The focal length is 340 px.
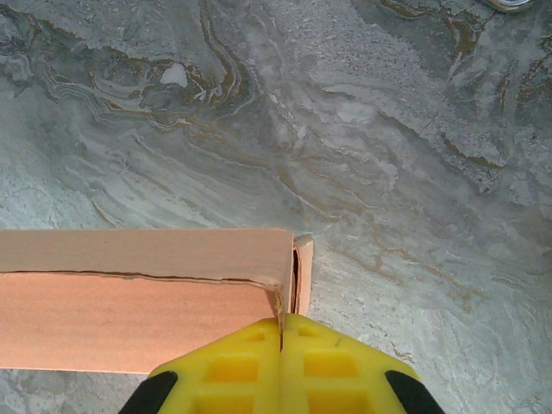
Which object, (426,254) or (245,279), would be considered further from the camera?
(426,254)

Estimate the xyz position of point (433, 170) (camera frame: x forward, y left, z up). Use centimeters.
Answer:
(20.6, -9.6, 2.3)

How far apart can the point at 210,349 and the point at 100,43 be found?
0.907 feet

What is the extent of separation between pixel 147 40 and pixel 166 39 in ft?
0.051

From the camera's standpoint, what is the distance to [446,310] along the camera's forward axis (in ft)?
0.627

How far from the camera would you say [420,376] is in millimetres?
187

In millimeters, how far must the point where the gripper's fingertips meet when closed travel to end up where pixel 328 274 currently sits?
115

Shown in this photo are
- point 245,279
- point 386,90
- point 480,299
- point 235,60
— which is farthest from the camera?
point 235,60

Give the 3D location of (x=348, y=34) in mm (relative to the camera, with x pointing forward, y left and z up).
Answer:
(230, -49, 119)

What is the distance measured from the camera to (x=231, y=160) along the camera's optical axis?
0.227 m

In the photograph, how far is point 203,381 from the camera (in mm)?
62

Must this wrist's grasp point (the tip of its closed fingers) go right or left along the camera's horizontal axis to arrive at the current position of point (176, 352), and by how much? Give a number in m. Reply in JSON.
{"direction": "left", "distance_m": 0.033}

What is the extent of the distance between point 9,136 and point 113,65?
98mm

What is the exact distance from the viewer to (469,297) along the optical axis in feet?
0.624

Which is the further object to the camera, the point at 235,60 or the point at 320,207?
the point at 235,60

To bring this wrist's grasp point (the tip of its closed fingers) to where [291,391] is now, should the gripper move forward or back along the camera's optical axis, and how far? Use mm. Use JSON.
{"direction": "back", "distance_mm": 36}

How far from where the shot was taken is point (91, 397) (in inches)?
8.44

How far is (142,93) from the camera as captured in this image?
247 millimetres

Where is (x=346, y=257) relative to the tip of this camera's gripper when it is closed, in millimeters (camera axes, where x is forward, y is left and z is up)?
(111, -41, 5)

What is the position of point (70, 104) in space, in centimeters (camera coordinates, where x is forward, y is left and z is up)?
(25.6, 15.9, 7.9)

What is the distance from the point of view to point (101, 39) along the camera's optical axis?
0.860 feet

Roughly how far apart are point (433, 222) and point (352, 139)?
7.1cm

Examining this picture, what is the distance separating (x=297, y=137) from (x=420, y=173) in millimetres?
81

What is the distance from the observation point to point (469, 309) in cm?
18.9

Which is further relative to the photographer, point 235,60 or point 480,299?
point 235,60

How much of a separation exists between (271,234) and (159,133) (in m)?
0.167

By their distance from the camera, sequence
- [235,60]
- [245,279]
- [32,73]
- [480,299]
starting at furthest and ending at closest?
[32,73]
[235,60]
[480,299]
[245,279]
